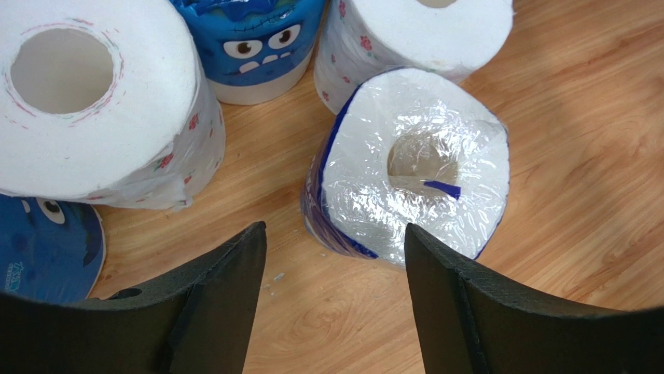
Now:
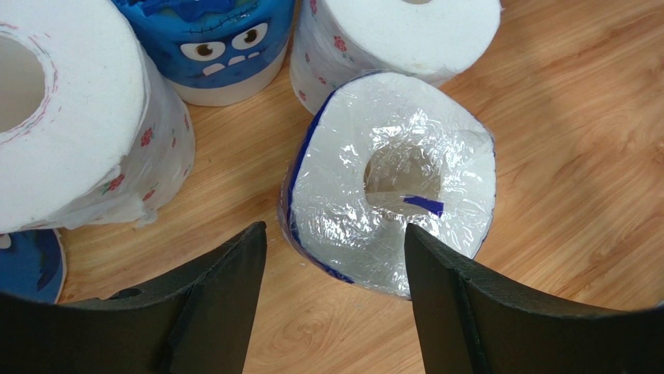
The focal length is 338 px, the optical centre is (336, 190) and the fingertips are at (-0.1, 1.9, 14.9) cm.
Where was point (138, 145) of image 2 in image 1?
[187, 127]
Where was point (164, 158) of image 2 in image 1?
[203, 145]
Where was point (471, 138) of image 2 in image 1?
[486, 128]
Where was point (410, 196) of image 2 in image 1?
[429, 180]
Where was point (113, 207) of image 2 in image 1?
[161, 185]
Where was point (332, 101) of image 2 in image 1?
[359, 92]
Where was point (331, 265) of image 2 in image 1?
[357, 239]
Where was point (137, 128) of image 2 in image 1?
[188, 111]
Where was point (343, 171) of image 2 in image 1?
[369, 155]
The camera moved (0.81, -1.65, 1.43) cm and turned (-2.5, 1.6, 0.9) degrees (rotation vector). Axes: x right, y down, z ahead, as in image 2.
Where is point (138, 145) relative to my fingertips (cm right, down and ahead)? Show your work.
Match in image 1: (187, 127)
Lens distortion: small
Without the rotation = (187, 127) rotated by (2.5, -1.6, -0.9) degrees = (173, 113)
Shift in x = 173 − 138 = 35 px
Pixels from centre = 173 − 336 = -163 px
Depth = (focal length × move right − pixels from centre × move ahead) ÷ shift = (338 × 0.81 − (-163) × 1.43) ÷ 35 = (273.78 − (-233.09)) ÷ 35 = 506.87 ÷ 35 = 14.5 cm
Right of the camera = (x − centre x) × depth ÷ focal length = (138 − 336) × 14.5 ÷ 338 = -8.5 cm
Down from the camera = (y − centre y) × depth ÷ focal length = (145 − 190) × 14.5 ÷ 338 = -1.9 cm
From the fingertips = (right, down, depth) − fingertips = (-8.5, -1.9, 14.5) − (-0.1, 1.9, 14.9) = (-8.4, -3.8, -0.4) cm
Would closing now pinch that exact spot? no
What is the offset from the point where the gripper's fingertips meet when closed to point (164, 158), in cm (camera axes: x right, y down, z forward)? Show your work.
Match in image 1: (203, 145)
Lens distortion: small
Without the rotation = (203, 145) rotated by (2.5, -1.6, -0.9) degrees = (190, 131)
Shift in y = 131 − 158 = -27 px
Pixels from centre = 131 − 190 = -59 px
Depth = (focal length × move down − pixels from centre × move ahead) ÷ shift = (338 × (-1.65) − (-59) × 1.43) ÷ (-27) = (-557.7 − (-84.37)) ÷ (-27) = -473.33 ÷ (-27) = 17.5 cm
Right of the camera = (x − centre x) × depth ÷ focal length = (164 − 336) × 17.5 ÷ 338 = -8.9 cm
Down from the camera = (y − centre y) × depth ÷ focal length = (158 − 190) × 17.5 ÷ 338 = -1.7 cm
From the fingertips = (right, down, depth) − fingertips = (-8.9, -1.7, 17.5) − (-0.1, 1.9, 14.9) = (-8.8, -3.6, 2.6) cm
Would closing now pinch that exact spot? no
